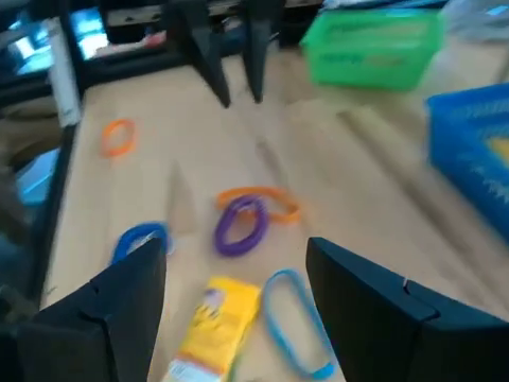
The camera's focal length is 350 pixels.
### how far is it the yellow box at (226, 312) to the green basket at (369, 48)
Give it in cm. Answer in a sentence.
Between the yellow box at (226, 312) and the green basket at (369, 48), the distance is 34.6 cm.

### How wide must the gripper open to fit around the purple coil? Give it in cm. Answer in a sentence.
For the purple coil, the width is 3.9 cm.

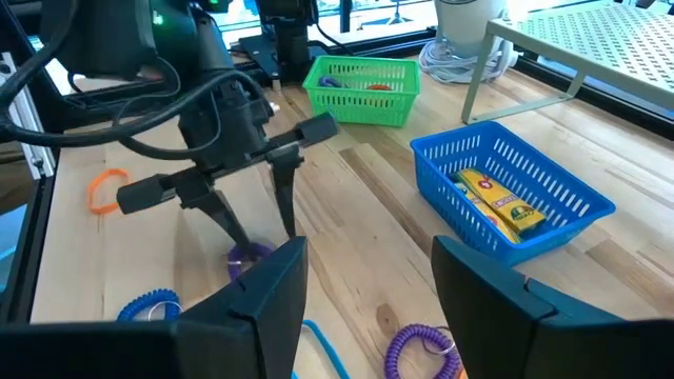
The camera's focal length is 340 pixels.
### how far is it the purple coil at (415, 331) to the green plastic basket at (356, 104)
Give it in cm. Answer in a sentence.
Between the purple coil at (415, 331) and the green plastic basket at (356, 104), the distance is 30.2 cm.

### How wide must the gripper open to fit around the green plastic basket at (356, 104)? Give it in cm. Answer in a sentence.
For the green plastic basket at (356, 104), the width is 14.8 cm.

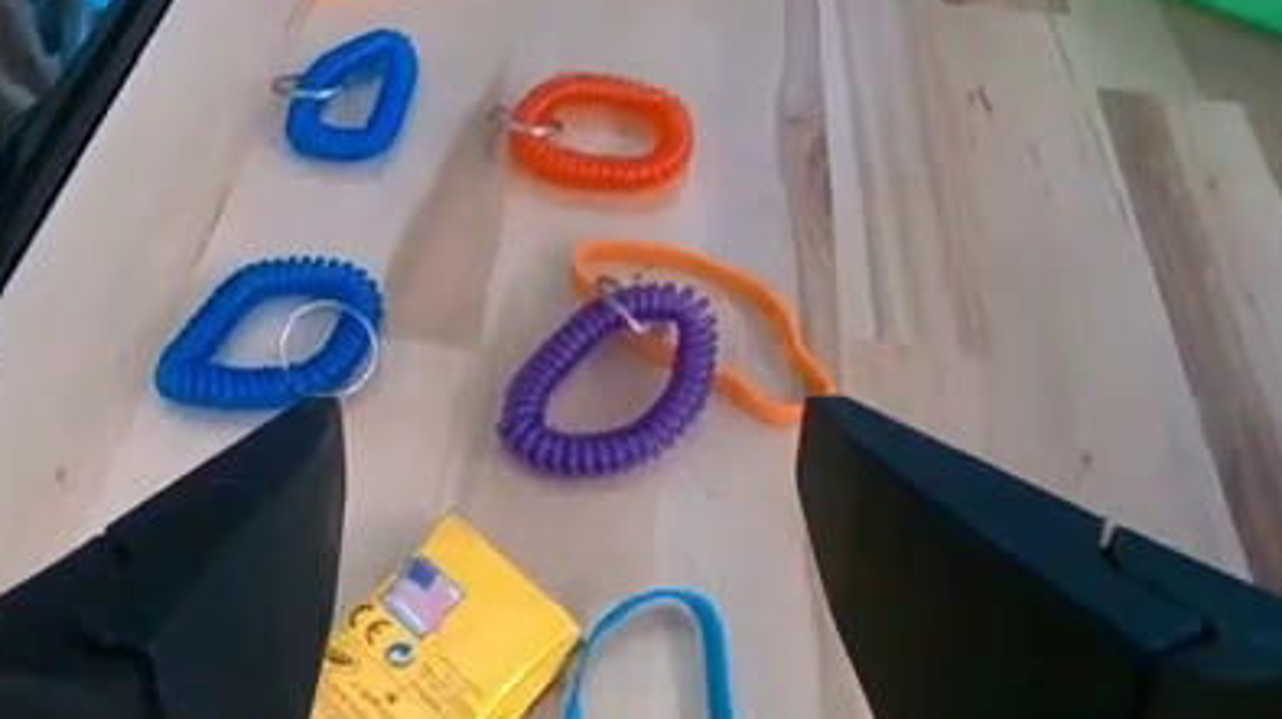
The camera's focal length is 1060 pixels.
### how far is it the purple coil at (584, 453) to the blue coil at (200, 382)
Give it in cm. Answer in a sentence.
Between the purple coil at (584, 453) and the blue coil at (200, 382), the distance is 9.6 cm.

